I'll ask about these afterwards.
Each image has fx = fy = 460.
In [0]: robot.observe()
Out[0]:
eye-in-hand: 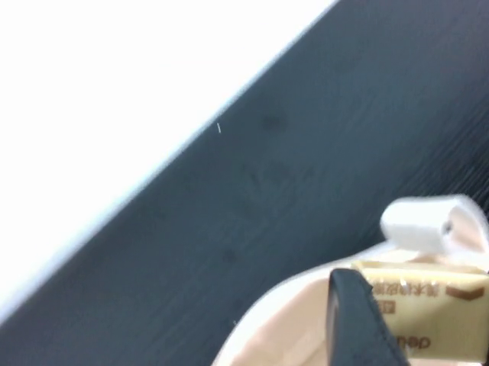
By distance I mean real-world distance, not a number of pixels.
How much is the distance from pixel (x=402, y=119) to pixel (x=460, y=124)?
about 0.043 meters
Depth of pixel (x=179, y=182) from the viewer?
about 0.371 meters
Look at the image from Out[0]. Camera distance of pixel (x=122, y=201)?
about 0.369 meters
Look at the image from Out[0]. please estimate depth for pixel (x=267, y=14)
about 0.426 meters
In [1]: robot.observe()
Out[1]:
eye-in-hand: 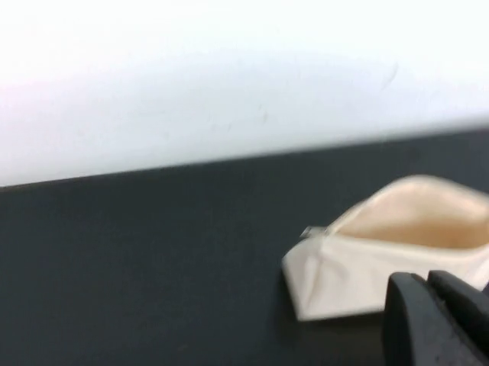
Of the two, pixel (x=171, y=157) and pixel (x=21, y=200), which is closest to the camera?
pixel (x=21, y=200)
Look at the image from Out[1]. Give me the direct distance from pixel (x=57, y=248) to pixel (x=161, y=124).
about 0.174 meters
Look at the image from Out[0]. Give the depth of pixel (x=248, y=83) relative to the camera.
about 0.402 meters
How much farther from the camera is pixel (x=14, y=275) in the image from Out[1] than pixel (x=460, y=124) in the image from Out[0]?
0.066 meters
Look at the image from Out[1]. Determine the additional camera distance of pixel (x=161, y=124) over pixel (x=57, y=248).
about 0.069 meters
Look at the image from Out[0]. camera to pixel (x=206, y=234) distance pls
about 0.352 meters
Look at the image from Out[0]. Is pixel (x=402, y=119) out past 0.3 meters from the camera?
yes
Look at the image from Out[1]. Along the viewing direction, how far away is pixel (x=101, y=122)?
about 0.505 meters
